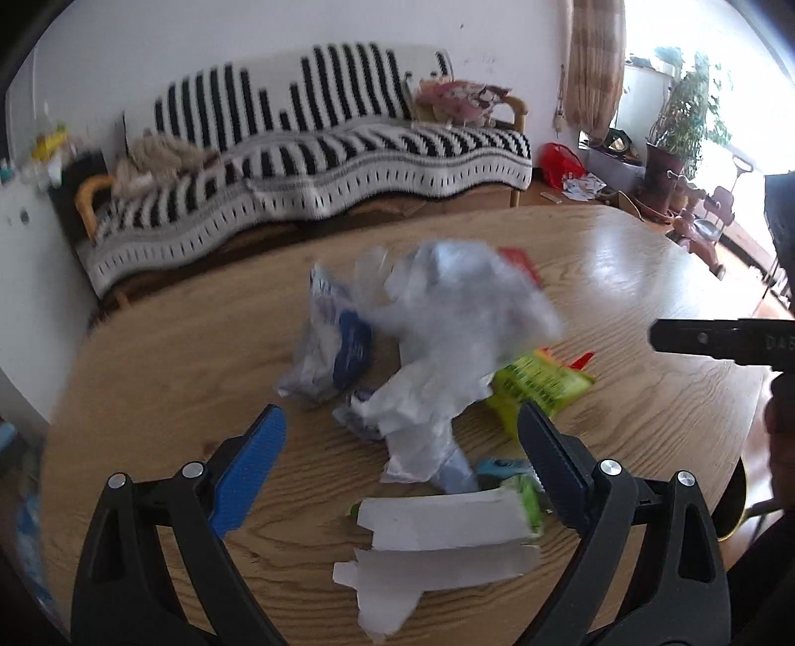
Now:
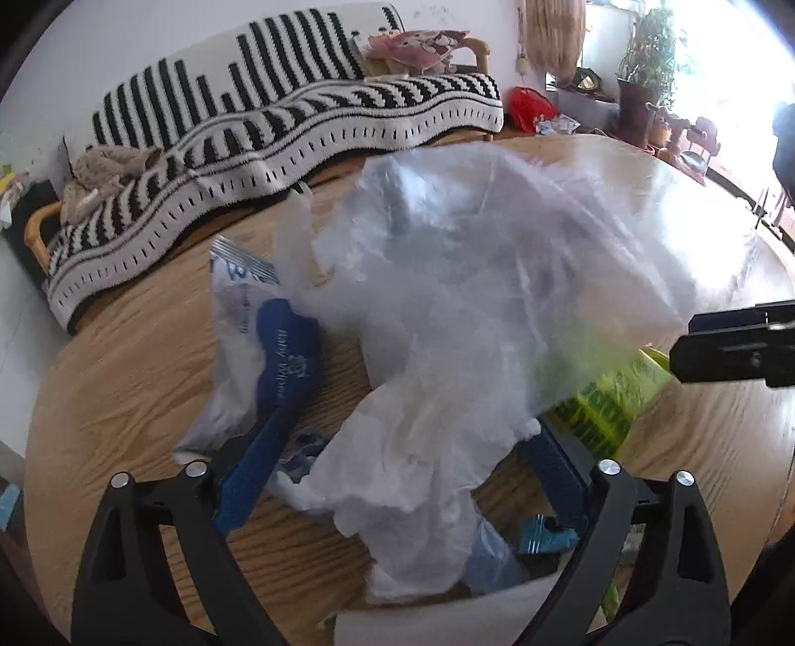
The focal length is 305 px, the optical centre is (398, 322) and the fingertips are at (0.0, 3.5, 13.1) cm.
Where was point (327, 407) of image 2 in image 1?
[370, 379]
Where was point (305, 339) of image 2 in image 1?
[364, 336]
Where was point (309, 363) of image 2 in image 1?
[364, 350]
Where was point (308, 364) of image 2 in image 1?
[364, 351]
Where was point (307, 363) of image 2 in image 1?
[363, 350]
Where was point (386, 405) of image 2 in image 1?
[414, 372]
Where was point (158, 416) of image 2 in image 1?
[233, 375]
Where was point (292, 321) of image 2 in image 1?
[357, 324]
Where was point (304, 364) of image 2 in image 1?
[362, 351]
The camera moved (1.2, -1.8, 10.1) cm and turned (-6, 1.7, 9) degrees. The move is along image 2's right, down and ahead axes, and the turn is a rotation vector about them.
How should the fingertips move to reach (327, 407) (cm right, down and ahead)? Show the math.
In image 1: (370, 379)
Lens distortion: small
Without the rotation = (370, 379) rotated by (6, -1.7, -9) degrees = (368, 351)
Shift in y = 351 - 407 = -56 px
Pixels from centre = 351 - 322 = 29 px
Depth = (focal length · move down - pixels from centre · move ahead) / shift = (305 · (-1.8) - 29 · 10.1) / (-56) = (-549 - 292.9) / (-56) = -841.9 / (-56) = 15.0 cm
Right of the camera ≈ -3.7 cm
Down from the camera ≈ 4.4 cm
From the fingertips = (right, down, depth) - fingertips = (-3.7, 4.4, 15.0) - (0.0, 3.5, 13.1) = (-3.7, 0.9, 1.9) cm
Would closing now pinch that exact spot? no
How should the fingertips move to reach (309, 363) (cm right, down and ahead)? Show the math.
In image 1: (364, 350)
Lens distortion: too large to triangulate
Estimated depth ≈ 14.5 cm
Right of the camera ≈ -4.4 cm
Down from the camera ≈ 2.0 cm
From the fingertips = (right, down, depth) - fingertips = (-4.4, 2.0, 14.5) - (0.0, 3.5, 13.1) = (-4.4, -1.5, 1.4) cm
Would closing now pinch that exact spot? no
